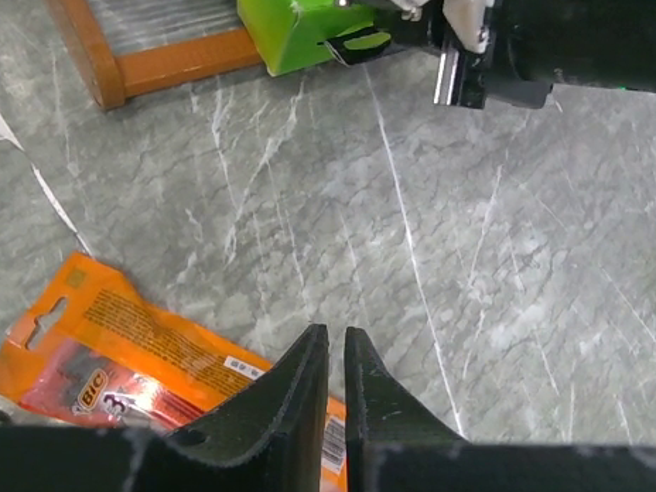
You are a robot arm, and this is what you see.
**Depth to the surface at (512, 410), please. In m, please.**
0.332

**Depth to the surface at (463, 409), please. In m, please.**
0.322

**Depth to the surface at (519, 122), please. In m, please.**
0.400

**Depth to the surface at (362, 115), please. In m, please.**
0.358

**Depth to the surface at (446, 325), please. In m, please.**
0.334

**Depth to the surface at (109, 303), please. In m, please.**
0.268

